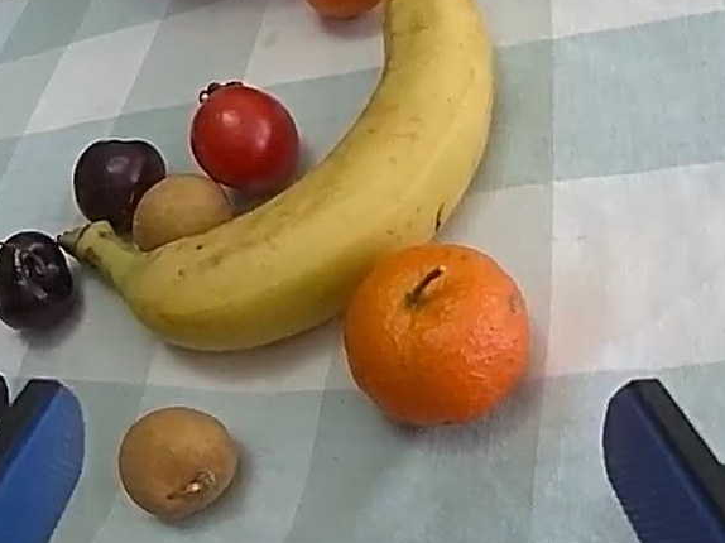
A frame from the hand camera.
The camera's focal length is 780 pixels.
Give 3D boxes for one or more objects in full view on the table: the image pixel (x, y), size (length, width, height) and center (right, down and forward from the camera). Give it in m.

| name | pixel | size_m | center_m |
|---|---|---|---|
| small brown round fruit | [174, 462] | [0.027, 0.022, 0.020] | [-0.040, 0.046, 0.173] |

